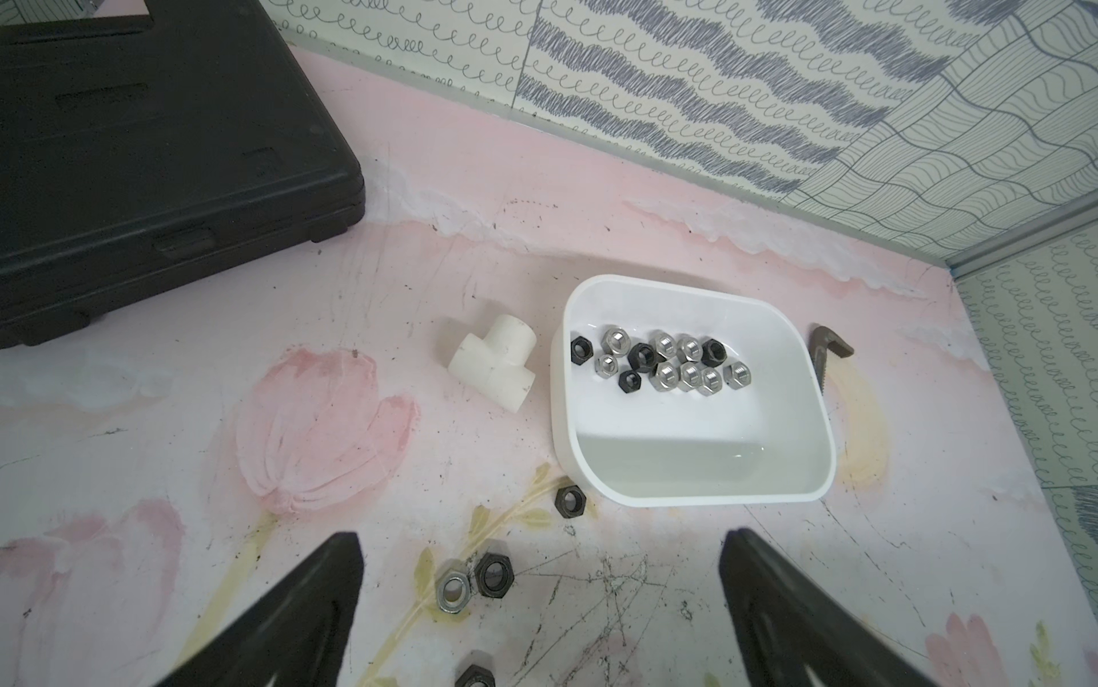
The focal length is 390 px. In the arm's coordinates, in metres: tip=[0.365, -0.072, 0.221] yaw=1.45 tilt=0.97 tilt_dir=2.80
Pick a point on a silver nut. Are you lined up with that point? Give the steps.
Silver nut: at (615, 339)
Spot straight below the gripper: (456, 548)
Error right in the picture ≈ 0.133 m
Error up in the picture ≈ 0.163 m
Picture right, in the arm's axes = (cos(yaw), sin(yaw)) = (cos(1.45), sin(1.45)) = (0.121, 0.993)
Picture up, in the arm's axes = (-sin(yaw), cos(yaw)) = (-0.993, 0.121)
Move = error right · picture right + error up · picture up = 0.133 · (0.121, 0.993) + 0.163 · (-0.993, 0.121) = (-0.146, 0.152) m
Goal = tip + move = (0.365, -0.072) + (-0.146, 0.152) = (0.219, 0.080) m
Length of the move = √((-0.146)² + 0.152²) = 0.211 m
Lined up (within 0.02 m)? 0.211 ≥ 0.02, so no
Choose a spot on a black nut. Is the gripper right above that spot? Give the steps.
Black nut: at (493, 590)
Spot straight below the gripper: (456, 548)
Error right in the picture ≈ 0.027 m
Error up in the picture ≈ -0.024 m
Picture right, in the arm's axes = (cos(yaw), sin(yaw)) = (cos(1.45), sin(1.45)) = (0.121, 0.993)
Picture up, in the arm's axes = (-sin(yaw), cos(yaw)) = (-0.993, 0.121)
Move = error right · picture right + error up · picture up = 0.027 · (0.121, 0.993) + (-0.024) · (-0.993, 0.121) = (0.027, 0.024) m
Goal = tip + move = (0.365, -0.072) + (0.027, 0.024) = (0.392, -0.048) m
Length of the move = √(0.027² + 0.024²) = 0.036 m
Lined up (within 0.02 m)? 0.036 ≥ 0.02, so no
